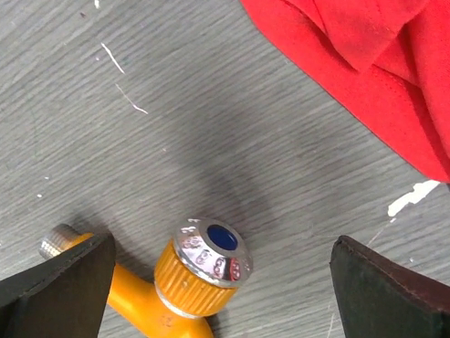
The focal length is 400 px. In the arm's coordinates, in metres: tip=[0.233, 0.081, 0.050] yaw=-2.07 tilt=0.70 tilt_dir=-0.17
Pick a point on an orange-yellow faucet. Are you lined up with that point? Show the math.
Orange-yellow faucet: pixel (204, 262)
Where the gripper would land if lowered straight down: (238, 223)
Error right in the image ≈ -0.007 m
Error up in the image ≈ -0.010 m
Image right, in the arm's axes = (cos(yaw), sin(yaw)) = (cos(-2.07), sin(-2.07)) = (-0.479, -0.878)
Image up, in the arm's axes = (-sin(yaw), cos(yaw)) = (0.878, -0.479)
Move = error right · image right + error up · image up = -0.007 · (-0.479, -0.878) + (-0.010) · (0.878, -0.479) = (-0.005, 0.011) m
Goal = tip + move = (0.233, 0.081) + (-0.005, 0.011) = (0.228, 0.092) m
Length of the move = √((-0.005)² + 0.011²) = 0.012 m
Lined up (within 0.02 m)? 0.012 < 0.02, so yes
